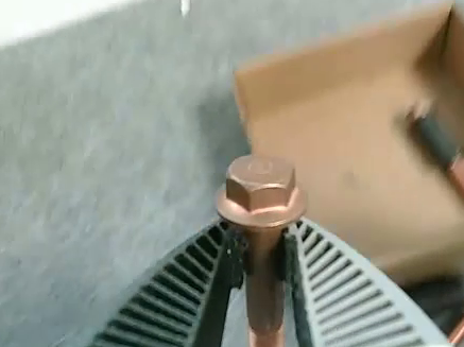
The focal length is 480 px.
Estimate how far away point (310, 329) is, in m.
0.088
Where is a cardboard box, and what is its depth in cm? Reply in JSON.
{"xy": [324, 107], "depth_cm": 34.6}
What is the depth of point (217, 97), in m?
0.368
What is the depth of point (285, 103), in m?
0.346
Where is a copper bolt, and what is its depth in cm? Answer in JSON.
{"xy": [260, 198], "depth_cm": 11.7}
